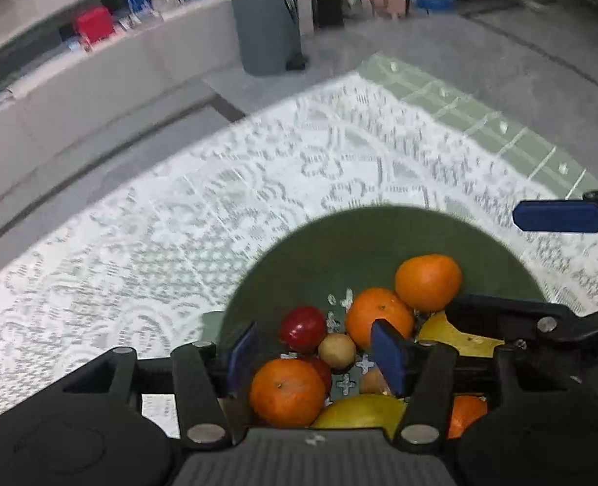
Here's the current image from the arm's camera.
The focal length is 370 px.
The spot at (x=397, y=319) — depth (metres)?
0.233 m
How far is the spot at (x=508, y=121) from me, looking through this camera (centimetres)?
41.3 cm
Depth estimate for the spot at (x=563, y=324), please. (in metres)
0.094 m
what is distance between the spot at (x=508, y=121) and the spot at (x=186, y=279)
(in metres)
0.441 m
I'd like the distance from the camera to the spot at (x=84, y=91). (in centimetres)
109.8 cm
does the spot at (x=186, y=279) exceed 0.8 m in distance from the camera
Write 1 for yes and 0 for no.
0
